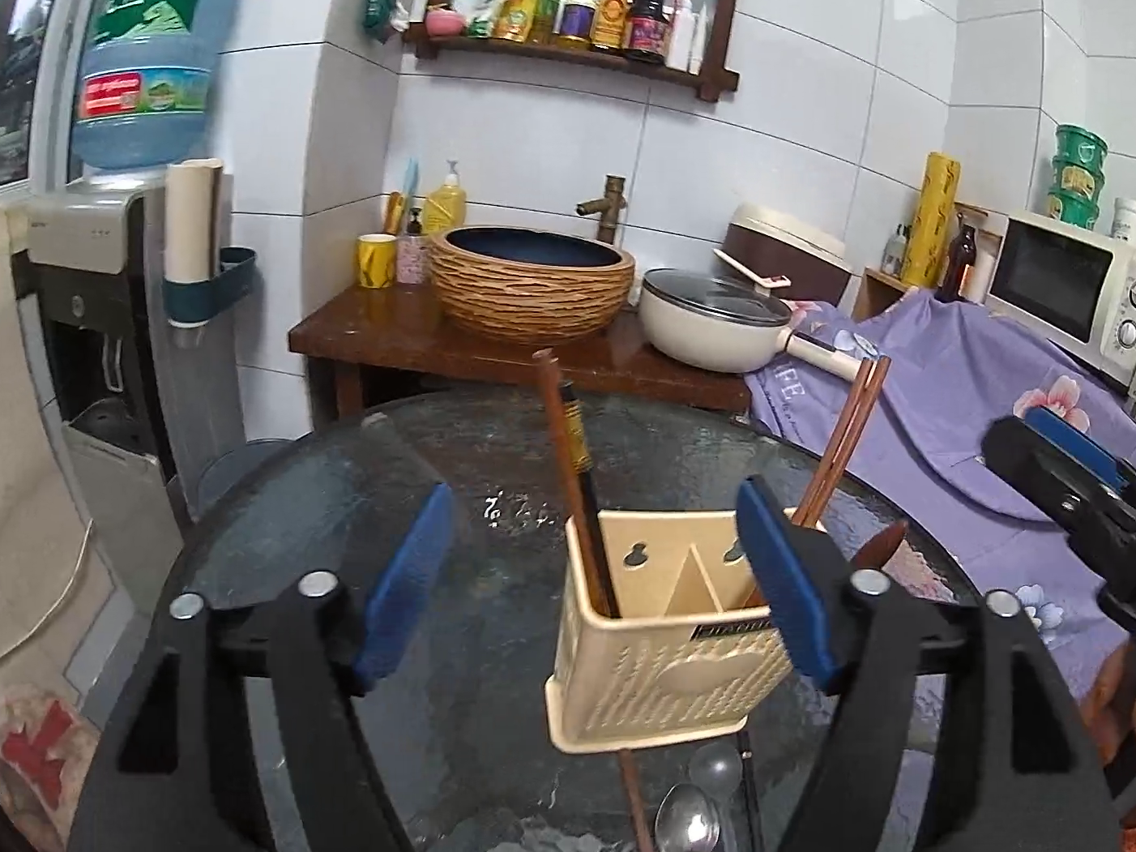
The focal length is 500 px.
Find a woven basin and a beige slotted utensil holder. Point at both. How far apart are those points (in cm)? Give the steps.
Woven basin: at (533, 278), depth: about 75.5 cm
Beige slotted utensil holder: at (663, 652), depth: about 19.2 cm
Offset across the image: about 27.8 cm
Depth offset = 75.5 - 19.2 = 56.3 cm
Total distance = sqrt(offset across the image^2 + depth offset^2) = sqrt(27.8^2 + 56.3^2) = 62.8 cm
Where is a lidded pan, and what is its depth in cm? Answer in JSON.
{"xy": [711, 318], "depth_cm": 78.6}
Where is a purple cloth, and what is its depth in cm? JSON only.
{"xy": [961, 392], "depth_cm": 78.0}
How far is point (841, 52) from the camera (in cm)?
101.5
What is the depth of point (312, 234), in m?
0.76
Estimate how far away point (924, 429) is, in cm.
73.3
